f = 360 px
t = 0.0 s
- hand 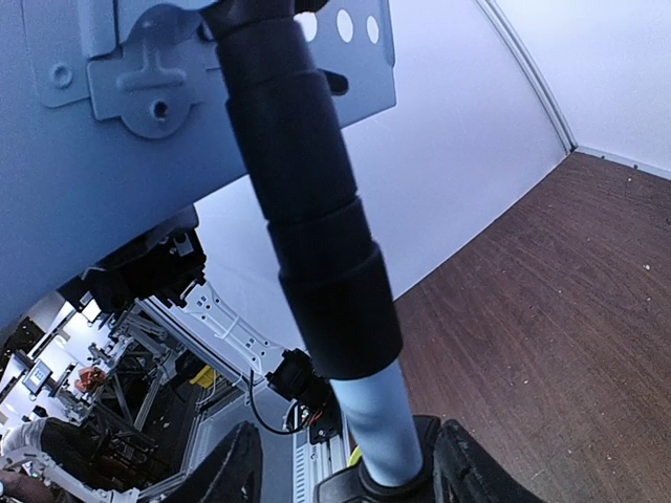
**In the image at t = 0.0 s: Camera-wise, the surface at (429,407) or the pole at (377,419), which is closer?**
The pole at (377,419)

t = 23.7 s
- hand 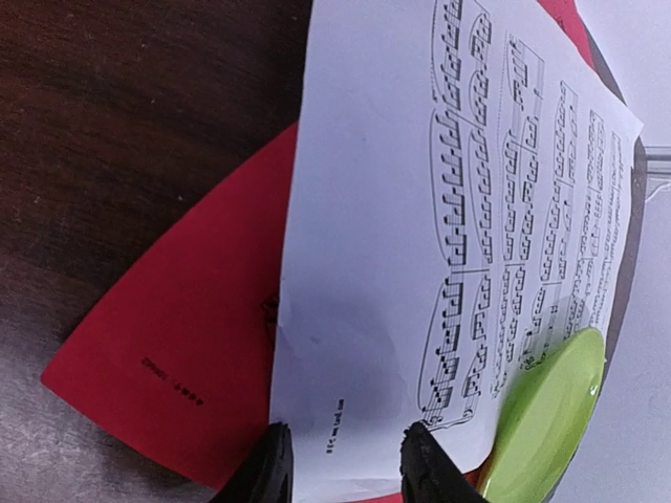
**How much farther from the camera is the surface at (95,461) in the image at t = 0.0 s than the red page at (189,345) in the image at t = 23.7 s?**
175.6 cm

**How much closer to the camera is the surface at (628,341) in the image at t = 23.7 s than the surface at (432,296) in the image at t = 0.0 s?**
36.7 cm

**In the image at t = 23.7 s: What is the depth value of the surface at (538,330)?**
15.9 cm

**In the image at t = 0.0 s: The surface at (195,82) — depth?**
9.7 cm

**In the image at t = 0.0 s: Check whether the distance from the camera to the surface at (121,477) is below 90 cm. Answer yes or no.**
No

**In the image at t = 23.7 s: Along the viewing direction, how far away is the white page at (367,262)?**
9.6 cm

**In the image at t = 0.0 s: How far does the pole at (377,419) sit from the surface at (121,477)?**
298.6 cm

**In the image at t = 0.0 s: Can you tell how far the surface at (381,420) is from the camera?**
8.5 cm

